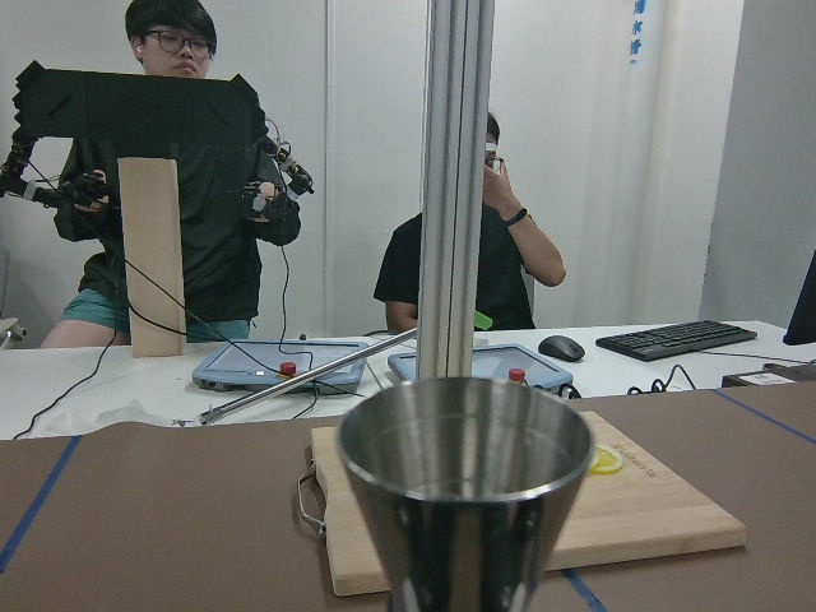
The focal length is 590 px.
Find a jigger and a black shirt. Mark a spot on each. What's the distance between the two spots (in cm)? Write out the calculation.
Jigger: at (466, 468), depth ≈ 13.5 cm
Black shirt: at (219, 249), depth ≈ 152.1 cm
Offset across the image ≈ 53.3 cm
Depth offset = 152.1 - 13.5 = 138.6 cm
Straight-line distance = √(offset across the image² + depth offset²) = √(53.3² + 138.6²) = 148.5 cm
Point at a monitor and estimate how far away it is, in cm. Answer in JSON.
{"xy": [797, 332], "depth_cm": 95.1}
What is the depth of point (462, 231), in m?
0.66
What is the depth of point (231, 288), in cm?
155.3
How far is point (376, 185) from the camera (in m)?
2.58
